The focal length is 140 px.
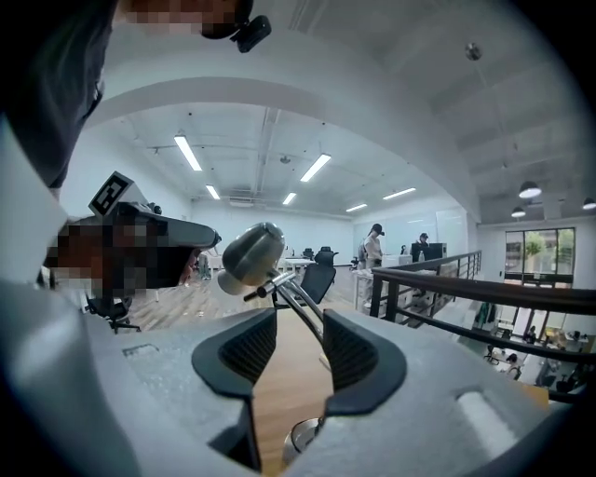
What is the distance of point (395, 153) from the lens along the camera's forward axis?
3.874ft

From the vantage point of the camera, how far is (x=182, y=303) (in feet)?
7.210

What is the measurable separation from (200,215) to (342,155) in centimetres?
568.8

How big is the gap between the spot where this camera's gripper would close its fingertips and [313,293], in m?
1.344

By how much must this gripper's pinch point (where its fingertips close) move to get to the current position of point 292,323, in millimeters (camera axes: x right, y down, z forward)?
(-25, 405, 585)

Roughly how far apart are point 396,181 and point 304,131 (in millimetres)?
3876

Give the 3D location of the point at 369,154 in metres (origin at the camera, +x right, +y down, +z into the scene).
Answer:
(1.868, -2.251, 3.175)

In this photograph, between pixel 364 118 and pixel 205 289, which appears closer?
pixel 364 118

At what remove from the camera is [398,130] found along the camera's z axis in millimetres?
918

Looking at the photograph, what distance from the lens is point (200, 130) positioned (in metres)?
2.058

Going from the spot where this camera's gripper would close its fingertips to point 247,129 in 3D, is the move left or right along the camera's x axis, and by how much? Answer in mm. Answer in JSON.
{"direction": "left", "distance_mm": 1012}

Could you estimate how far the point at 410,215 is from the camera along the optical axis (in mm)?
4329

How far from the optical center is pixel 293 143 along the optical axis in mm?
2978

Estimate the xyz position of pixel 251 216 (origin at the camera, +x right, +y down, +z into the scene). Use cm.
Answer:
(-190.3, -90.3, 549.5)

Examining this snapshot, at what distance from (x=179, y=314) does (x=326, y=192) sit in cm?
579.2

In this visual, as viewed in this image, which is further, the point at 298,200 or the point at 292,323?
the point at 298,200

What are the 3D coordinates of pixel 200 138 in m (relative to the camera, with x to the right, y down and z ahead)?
(-2.105, -2.159, 2.266)

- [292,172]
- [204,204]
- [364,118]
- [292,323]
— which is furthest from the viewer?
[204,204]

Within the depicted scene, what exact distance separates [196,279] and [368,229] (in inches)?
266.69

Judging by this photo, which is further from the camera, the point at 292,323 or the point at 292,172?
the point at 292,172

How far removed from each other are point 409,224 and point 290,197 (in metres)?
4.454

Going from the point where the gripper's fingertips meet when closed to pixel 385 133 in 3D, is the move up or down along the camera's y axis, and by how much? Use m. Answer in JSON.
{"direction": "up", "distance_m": 0.975}

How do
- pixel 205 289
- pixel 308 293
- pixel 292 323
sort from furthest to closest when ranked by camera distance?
pixel 205 289
pixel 308 293
pixel 292 323

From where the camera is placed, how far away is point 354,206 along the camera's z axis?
651.0 centimetres

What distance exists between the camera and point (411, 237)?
425.1cm

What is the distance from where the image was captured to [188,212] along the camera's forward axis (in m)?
4.908

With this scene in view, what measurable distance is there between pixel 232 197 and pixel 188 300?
4.086 meters
